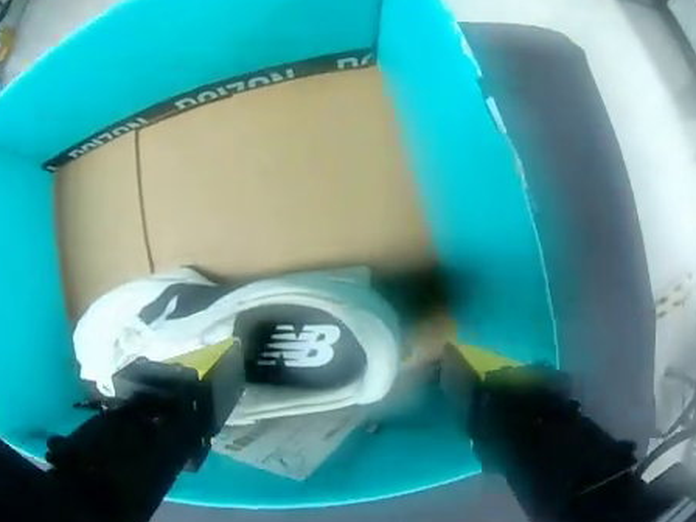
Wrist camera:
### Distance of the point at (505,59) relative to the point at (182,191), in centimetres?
About 34.5 cm.

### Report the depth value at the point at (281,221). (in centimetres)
About 26.7 cm.

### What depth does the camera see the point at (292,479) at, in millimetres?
About 137 mm.

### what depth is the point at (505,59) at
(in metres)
About 0.260 m.

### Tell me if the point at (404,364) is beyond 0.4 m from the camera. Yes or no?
No.

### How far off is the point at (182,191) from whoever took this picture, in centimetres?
About 26.7 cm.

